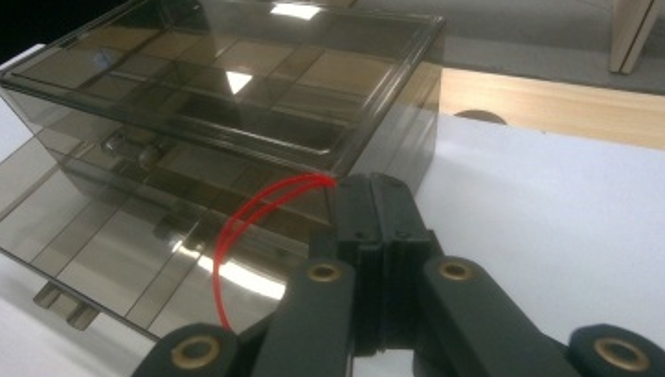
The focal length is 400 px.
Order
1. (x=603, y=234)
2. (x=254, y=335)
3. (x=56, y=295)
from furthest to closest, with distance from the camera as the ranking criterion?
(x=603, y=234)
(x=56, y=295)
(x=254, y=335)

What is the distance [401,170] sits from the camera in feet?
0.71

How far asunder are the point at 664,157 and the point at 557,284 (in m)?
0.13

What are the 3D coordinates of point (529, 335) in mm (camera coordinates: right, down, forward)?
(27, 20, 55)

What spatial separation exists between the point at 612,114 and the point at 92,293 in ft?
1.33

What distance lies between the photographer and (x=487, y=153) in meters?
0.28

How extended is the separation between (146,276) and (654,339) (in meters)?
0.28

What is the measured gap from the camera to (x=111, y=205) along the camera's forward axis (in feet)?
0.94

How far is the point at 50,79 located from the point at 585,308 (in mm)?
327

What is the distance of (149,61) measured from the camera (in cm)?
28.4

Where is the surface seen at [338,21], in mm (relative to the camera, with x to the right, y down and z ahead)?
(4, -99, 234)

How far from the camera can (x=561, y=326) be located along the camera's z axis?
7.91 inches

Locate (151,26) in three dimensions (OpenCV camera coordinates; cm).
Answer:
(-13.1, -11.7, 28.6)

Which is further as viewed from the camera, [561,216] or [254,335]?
[561,216]

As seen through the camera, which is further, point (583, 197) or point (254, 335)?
point (583, 197)

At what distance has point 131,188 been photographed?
245mm

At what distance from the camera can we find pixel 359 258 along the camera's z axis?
79mm

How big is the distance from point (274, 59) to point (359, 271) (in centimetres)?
20.6

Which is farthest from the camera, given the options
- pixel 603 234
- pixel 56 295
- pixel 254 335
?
pixel 603 234

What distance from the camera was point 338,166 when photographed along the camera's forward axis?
144 mm

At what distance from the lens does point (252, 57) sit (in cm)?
26.1

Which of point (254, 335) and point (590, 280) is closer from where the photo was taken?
point (254, 335)

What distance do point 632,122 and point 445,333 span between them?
0.35 metres
